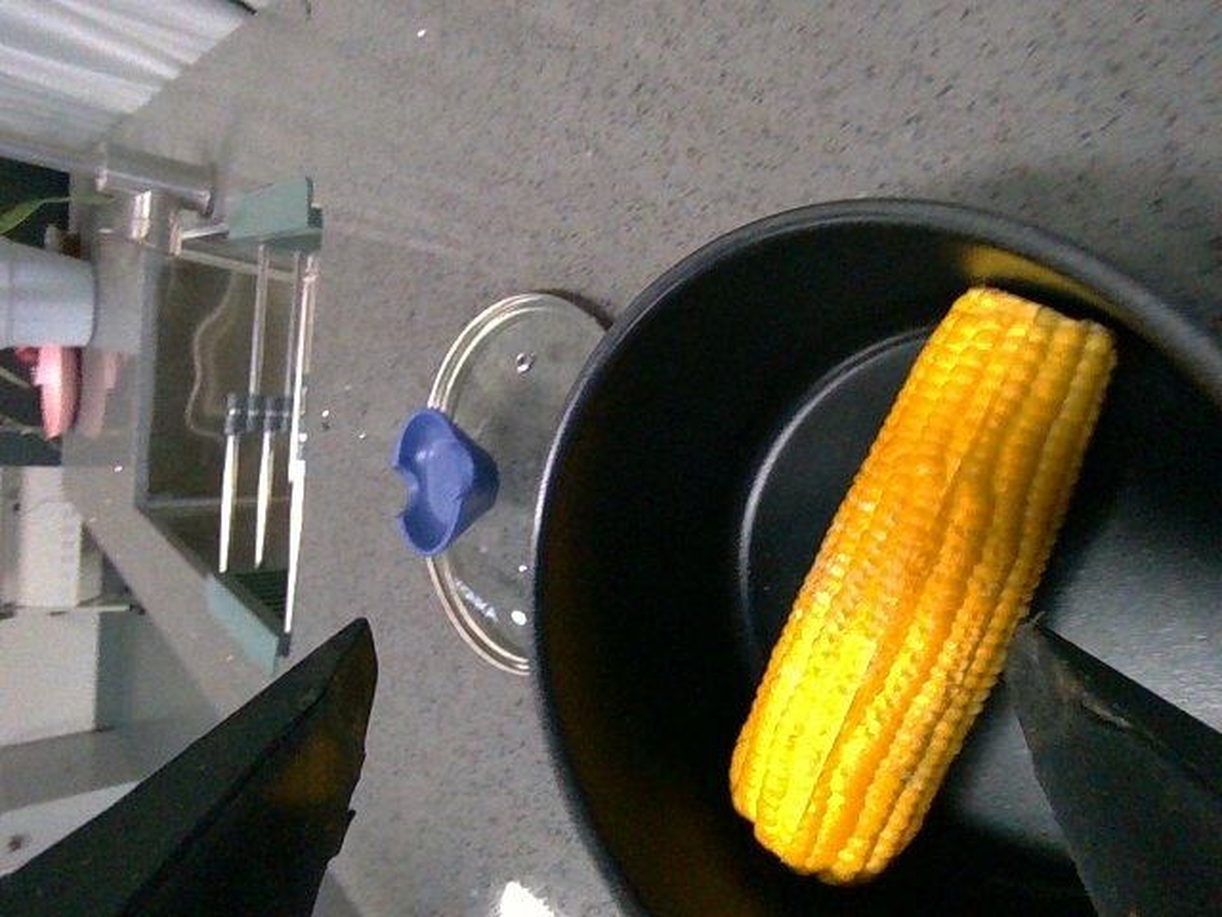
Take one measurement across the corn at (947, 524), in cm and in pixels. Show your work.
True size ≈ 14.9 cm
Endpoints: (793, 868), (1046, 307)
Size in the image = sqrt((1046 - 793)^2 + (868 - 307)^2) = 615 px
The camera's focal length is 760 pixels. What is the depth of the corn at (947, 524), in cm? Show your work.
Distance = focal length * true size / size in the image = 760 * 14.9 / 615 = 18.4 cm
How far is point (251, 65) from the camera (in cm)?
67.1
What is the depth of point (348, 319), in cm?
50.3
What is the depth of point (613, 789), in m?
0.21
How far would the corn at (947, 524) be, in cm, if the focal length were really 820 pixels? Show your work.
Distance = focal length * true size / size in the image = 820 * 14.9 / 615 = 19.9 cm
